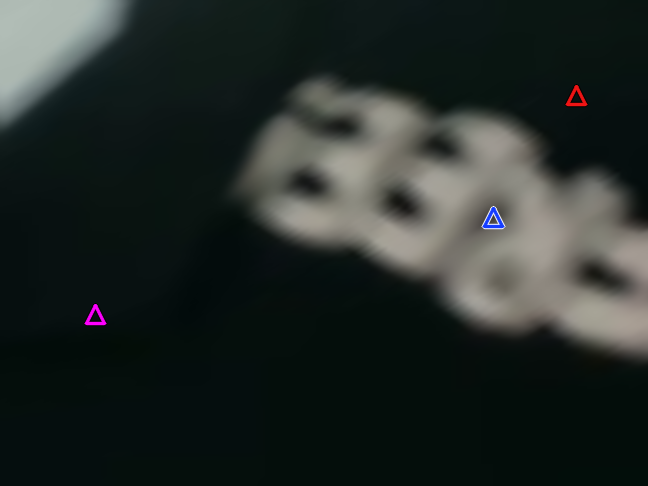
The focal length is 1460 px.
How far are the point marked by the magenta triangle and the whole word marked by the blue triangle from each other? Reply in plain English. The direct distance between the point marked by the magenta triangle and the whole word marked by the blue triangle works out to 12.9 cm.
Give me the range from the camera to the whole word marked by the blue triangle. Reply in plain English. The whole word marked by the blue triangle has a depth from the camera of 39.1 cm.
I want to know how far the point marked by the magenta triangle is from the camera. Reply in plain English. The depth at the point marked by the magenta triangle is 44.6 cm.
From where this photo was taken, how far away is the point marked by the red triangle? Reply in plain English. The camera sees the point marked by the red triangle at a depth of 40.9 cm.
